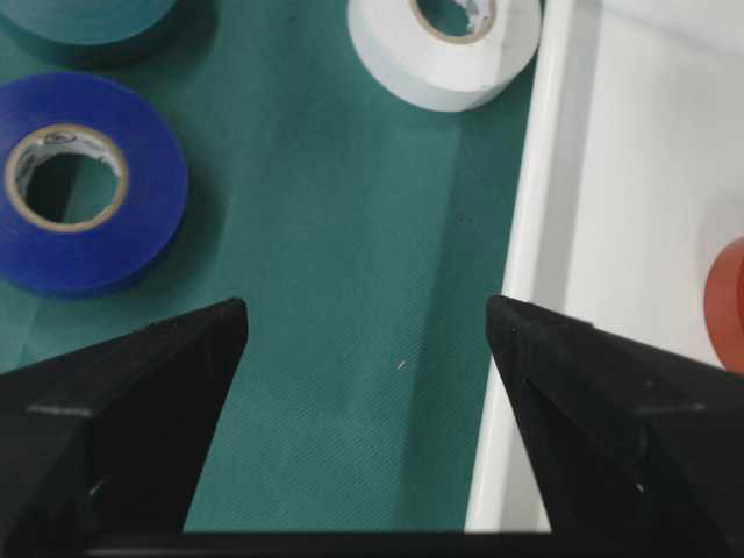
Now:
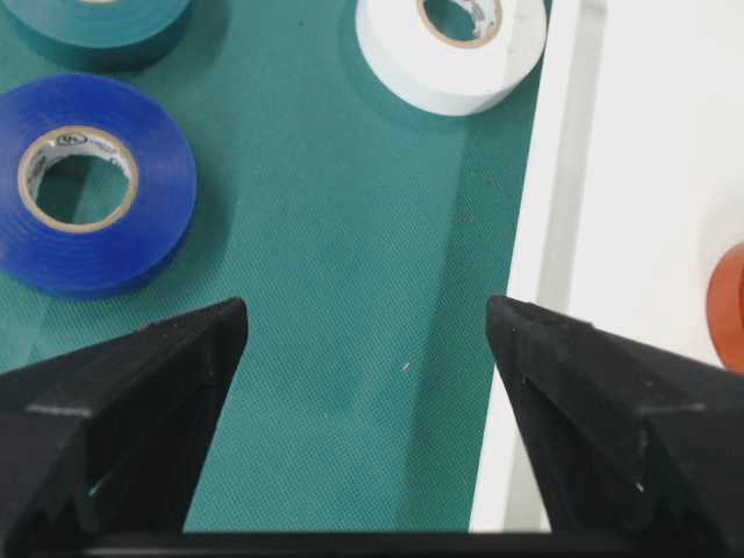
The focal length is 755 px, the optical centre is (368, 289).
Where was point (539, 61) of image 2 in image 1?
[534, 55]
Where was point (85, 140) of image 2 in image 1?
[73, 138]
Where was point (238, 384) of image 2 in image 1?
[232, 384]
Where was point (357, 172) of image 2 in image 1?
[350, 170]
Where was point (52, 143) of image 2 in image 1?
[41, 142]
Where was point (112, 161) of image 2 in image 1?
[101, 159]
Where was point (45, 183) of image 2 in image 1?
[34, 181]
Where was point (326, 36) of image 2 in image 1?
[318, 33]
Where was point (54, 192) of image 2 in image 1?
[42, 191]
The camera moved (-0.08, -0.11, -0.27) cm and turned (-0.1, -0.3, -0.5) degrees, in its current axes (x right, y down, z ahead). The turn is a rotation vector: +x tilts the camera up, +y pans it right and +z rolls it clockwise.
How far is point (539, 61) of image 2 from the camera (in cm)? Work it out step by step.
In image 1: (534, 55)
Lens distortion: small
Without the rotation = (534, 55) rotated by (0.1, 0.3, 0.5) degrees = (540, 55)
Shift in y = 55 - 61 = -6 px, too small to triangulate
Depth by eye: about 32.3 cm
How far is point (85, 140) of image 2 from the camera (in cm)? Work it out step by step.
In image 1: (73, 138)
Lens distortion: small
Without the rotation = (73, 138) rotated by (0.1, 0.3, 0.5) degrees = (79, 134)
Shift in x = 79 - 85 = -6 px, too small to triangulate
Depth by eye: about 25.4 cm
